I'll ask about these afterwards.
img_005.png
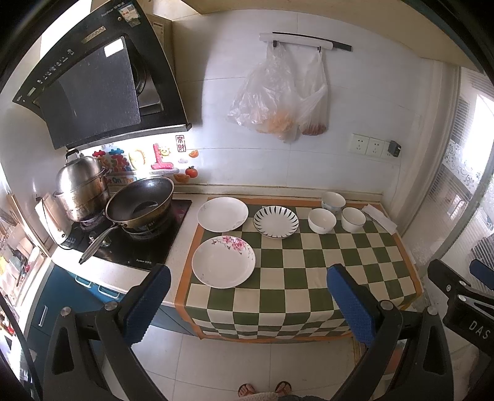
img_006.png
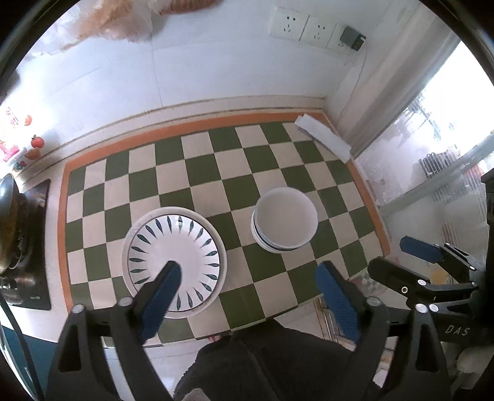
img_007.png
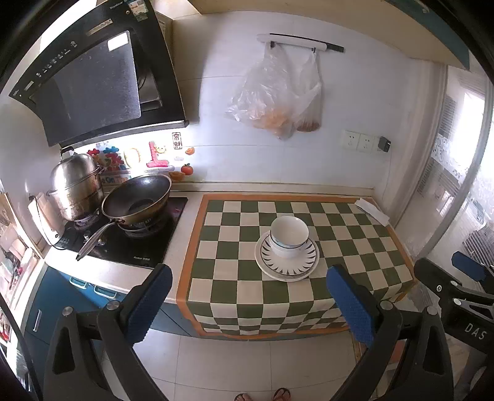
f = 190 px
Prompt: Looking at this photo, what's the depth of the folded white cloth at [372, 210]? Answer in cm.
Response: ~79.2 cm

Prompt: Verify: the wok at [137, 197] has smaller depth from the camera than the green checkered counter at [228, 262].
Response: Nope

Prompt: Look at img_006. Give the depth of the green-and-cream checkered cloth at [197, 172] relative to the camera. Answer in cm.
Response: ~43.2 cm

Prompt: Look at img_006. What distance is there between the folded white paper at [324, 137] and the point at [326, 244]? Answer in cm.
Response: ~33.0 cm

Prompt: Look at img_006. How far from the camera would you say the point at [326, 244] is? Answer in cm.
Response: ~42.0 cm

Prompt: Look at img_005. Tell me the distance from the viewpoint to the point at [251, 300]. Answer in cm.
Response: ~51.0 cm

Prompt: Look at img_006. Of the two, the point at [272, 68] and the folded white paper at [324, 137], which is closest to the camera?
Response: The point at [272, 68]

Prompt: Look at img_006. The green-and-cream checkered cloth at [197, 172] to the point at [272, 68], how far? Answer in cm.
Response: ~35.5 cm

